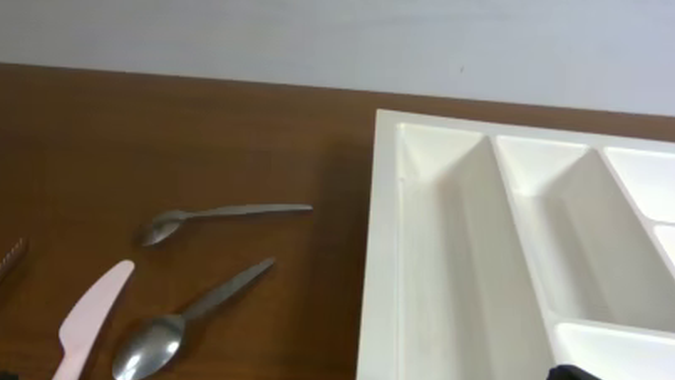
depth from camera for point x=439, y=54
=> 0.600 meters.
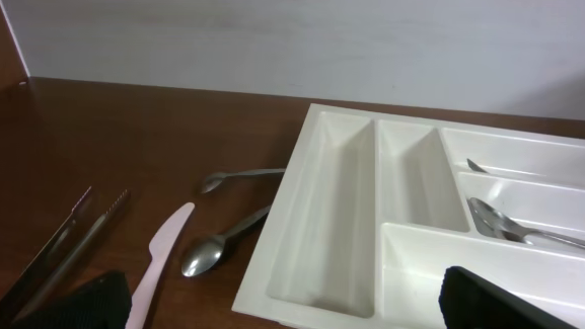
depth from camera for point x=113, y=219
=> 0.333 meters.
